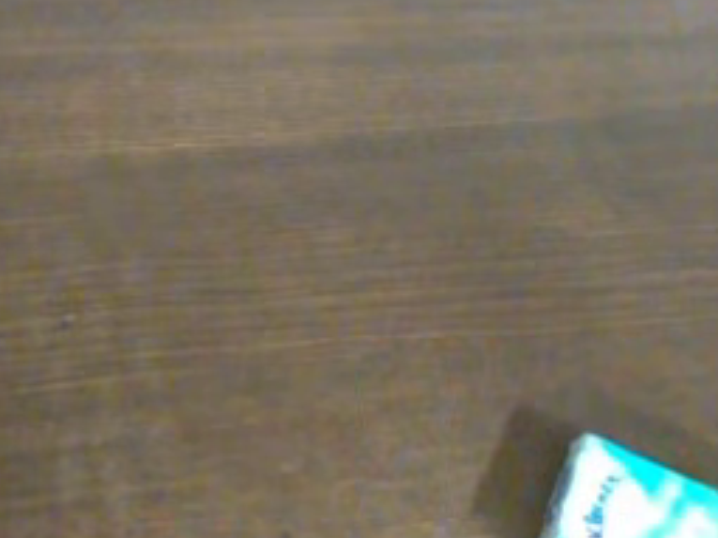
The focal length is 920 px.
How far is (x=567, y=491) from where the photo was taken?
13.19 inches

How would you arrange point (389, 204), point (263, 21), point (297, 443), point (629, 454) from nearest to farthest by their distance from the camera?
point (629, 454), point (297, 443), point (389, 204), point (263, 21)

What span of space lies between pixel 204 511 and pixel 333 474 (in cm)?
5.3

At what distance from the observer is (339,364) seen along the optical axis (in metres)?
0.381

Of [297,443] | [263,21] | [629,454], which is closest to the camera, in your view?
[629,454]

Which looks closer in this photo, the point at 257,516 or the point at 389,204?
the point at 257,516

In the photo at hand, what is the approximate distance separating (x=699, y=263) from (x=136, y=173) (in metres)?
0.255

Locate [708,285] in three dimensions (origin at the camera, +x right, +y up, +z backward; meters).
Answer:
(0.154, -0.008, -0.402)

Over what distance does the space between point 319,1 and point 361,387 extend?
0.654 feet

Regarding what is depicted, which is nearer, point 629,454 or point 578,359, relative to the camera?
point 629,454

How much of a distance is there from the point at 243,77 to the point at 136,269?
10.8 centimetres

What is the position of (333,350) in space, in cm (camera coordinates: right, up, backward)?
(-1.1, -3.4, -38.3)

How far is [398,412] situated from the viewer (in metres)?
0.373

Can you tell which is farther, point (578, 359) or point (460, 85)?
point (460, 85)

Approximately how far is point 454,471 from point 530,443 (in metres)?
0.034

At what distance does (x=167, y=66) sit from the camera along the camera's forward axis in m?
0.439

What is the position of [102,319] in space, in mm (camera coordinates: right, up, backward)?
(-108, -22, -386)

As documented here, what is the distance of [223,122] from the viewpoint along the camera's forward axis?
42.8cm

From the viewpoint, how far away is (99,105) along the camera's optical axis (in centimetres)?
42.9

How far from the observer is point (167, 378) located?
37.5 centimetres

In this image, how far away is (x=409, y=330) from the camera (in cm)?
38.8

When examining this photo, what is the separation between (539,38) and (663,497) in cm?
23.3

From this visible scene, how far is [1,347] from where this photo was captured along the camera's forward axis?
0.379 m
